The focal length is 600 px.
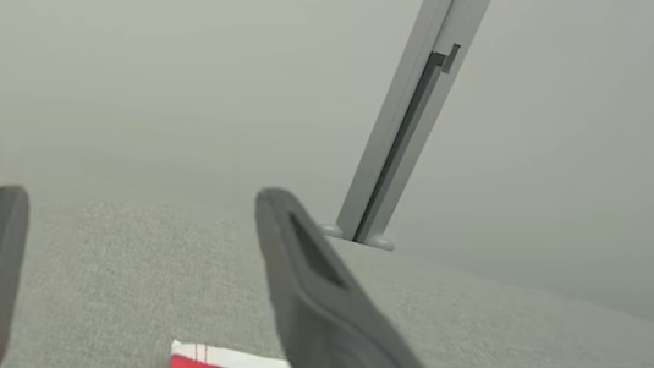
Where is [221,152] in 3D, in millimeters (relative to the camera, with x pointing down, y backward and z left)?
(-43, -795, 134)

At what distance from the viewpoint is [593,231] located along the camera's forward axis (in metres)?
0.888

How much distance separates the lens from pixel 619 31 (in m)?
0.774

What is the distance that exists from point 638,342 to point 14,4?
72.8 centimetres

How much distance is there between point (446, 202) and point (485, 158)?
74 mm

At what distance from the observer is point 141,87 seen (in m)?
0.750

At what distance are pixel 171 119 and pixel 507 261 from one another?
488 millimetres

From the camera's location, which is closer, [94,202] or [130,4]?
[94,202]

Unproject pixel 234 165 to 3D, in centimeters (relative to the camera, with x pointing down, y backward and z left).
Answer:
(-2.5, -80.4, 11.9)

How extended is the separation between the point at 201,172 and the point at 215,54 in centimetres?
16.4

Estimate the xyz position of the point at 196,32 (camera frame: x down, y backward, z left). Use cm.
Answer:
(-18.8, -72.6, 15.5)

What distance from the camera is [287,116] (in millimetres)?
783

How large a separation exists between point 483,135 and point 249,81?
0.294m

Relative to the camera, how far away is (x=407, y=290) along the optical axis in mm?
484

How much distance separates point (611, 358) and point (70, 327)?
1.242ft

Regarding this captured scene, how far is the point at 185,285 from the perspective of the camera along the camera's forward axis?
387mm

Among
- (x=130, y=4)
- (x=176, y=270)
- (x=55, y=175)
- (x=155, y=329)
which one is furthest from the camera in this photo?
(x=130, y=4)

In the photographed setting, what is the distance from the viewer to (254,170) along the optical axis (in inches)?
31.87

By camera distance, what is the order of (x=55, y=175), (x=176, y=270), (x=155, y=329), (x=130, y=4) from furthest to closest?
(x=130, y=4)
(x=55, y=175)
(x=176, y=270)
(x=155, y=329)

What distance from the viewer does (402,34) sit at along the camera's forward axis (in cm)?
75.3

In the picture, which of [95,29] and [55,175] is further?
[95,29]

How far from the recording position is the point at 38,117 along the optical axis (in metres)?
0.759

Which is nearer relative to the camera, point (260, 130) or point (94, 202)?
point (94, 202)
